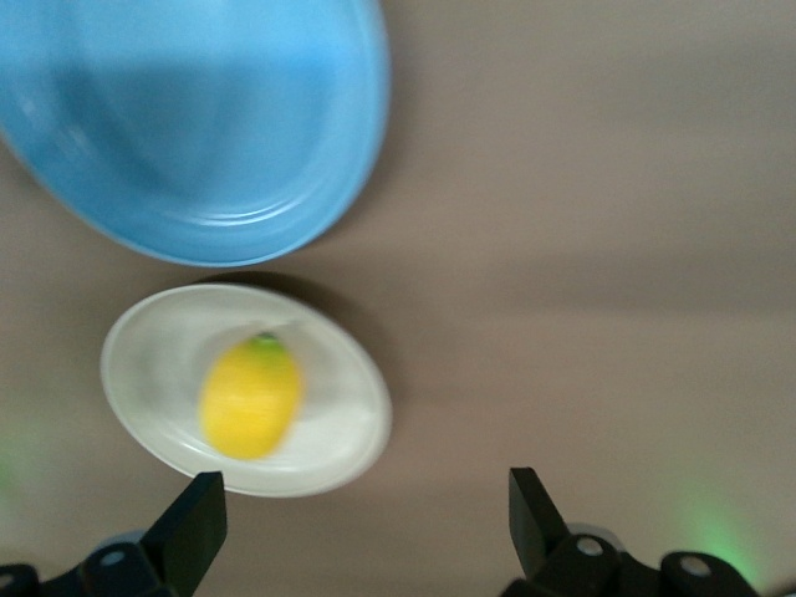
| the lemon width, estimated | 2.5 inches |
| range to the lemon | 12.2 inches |
